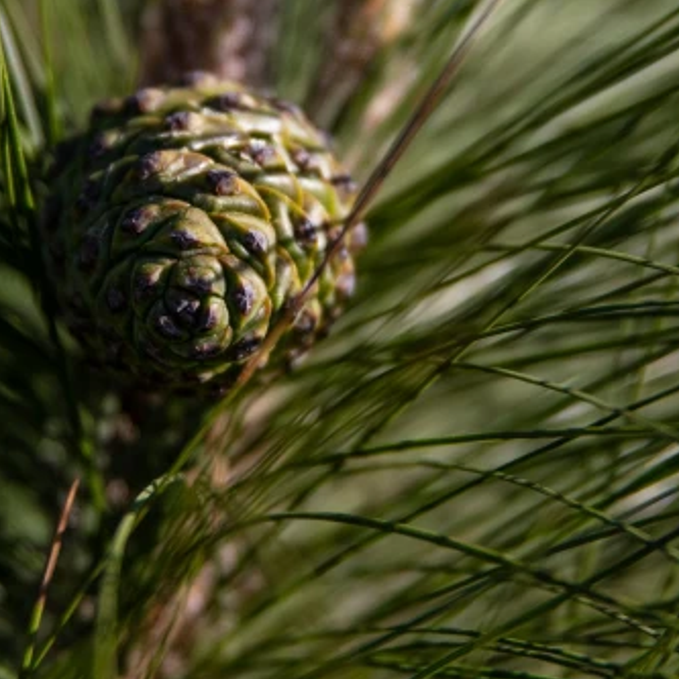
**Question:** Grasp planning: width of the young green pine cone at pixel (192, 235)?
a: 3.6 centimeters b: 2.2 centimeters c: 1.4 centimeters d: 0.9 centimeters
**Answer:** a

